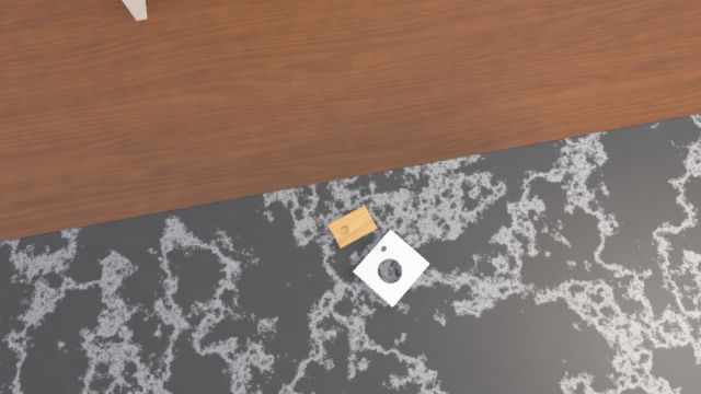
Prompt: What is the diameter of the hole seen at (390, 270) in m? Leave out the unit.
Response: 0.04

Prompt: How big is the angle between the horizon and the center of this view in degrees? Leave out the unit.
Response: 77

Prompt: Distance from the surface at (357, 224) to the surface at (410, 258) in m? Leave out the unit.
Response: 0.10

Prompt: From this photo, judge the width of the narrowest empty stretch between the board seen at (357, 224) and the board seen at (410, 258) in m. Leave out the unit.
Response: 0.02

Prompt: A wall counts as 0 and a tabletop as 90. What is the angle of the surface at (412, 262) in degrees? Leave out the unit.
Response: 90

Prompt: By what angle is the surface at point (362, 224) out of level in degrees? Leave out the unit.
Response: 0

